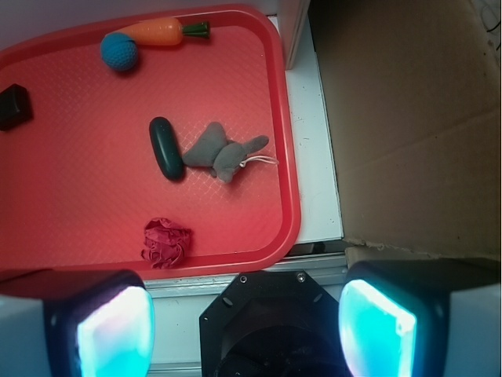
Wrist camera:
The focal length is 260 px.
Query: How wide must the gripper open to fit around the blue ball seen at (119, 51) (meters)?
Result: approx. 0.040 m
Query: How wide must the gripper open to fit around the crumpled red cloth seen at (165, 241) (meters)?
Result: approx. 0.046 m
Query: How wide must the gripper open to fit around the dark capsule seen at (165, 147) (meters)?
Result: approx. 0.026 m
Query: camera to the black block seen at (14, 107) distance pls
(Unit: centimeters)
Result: approx. 28.5 cm
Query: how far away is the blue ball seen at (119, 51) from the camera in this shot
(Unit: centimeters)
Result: approx. 27.5 cm
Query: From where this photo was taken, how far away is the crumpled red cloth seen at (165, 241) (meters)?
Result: approx. 0.257 m
